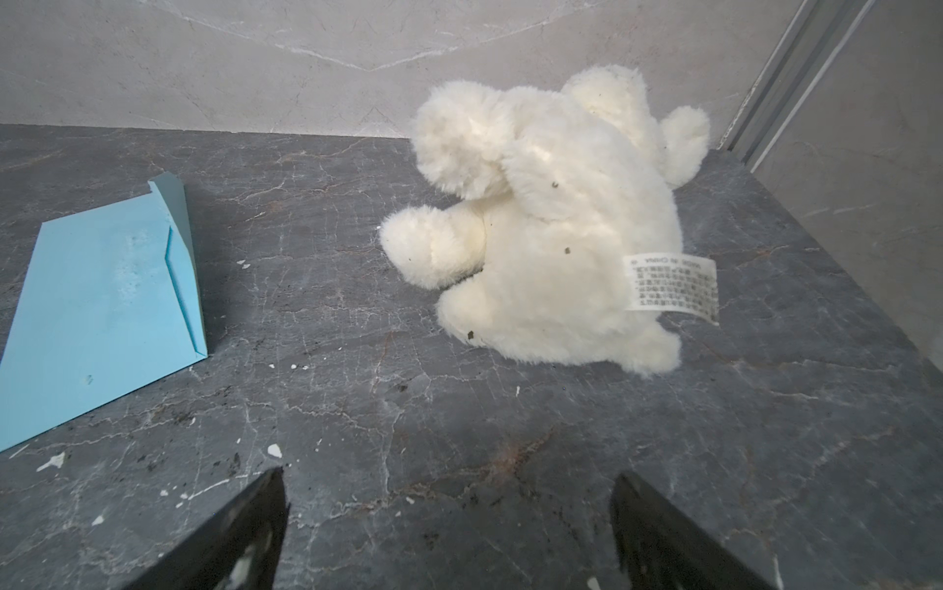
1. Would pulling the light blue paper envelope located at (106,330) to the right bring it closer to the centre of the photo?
yes
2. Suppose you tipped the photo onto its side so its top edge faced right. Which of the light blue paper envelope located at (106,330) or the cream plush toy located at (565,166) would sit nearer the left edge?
the light blue paper envelope
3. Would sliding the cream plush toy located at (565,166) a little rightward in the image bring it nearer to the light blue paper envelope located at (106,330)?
no
